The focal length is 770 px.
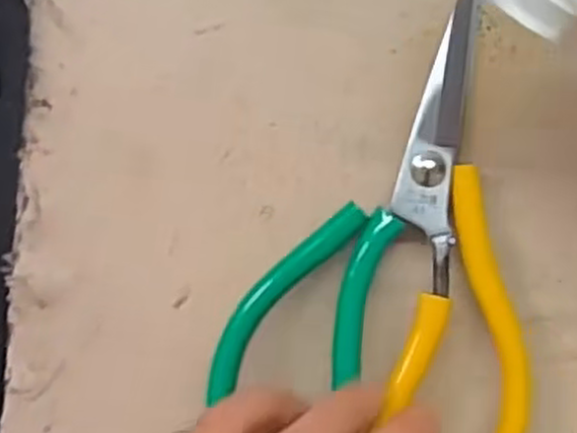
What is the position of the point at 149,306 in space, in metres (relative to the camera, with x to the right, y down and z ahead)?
(-0.046, 0.030, 0.293)

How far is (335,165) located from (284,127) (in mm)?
23

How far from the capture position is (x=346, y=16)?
0.275 metres

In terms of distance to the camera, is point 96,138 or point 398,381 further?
point 96,138

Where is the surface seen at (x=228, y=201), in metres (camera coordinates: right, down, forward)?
(-0.020, -0.006, 0.289)

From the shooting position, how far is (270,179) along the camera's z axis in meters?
0.286

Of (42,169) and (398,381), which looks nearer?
(398,381)

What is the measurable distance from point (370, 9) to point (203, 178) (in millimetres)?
85

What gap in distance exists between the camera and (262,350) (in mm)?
280

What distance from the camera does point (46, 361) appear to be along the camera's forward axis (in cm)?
29.3

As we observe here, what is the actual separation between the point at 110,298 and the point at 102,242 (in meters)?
0.020

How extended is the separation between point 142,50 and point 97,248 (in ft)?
0.232

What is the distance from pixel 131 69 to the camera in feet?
0.941

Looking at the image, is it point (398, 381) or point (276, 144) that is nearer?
point (398, 381)

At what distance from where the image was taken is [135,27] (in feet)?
0.934

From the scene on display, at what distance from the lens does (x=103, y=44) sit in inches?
11.28

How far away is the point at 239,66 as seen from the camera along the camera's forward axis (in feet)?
0.926

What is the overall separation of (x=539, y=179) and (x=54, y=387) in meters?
0.182

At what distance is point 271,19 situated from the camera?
0.914 ft

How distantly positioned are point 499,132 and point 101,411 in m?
0.169

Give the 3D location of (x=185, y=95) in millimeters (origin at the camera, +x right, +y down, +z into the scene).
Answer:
(-35, -44, 286)
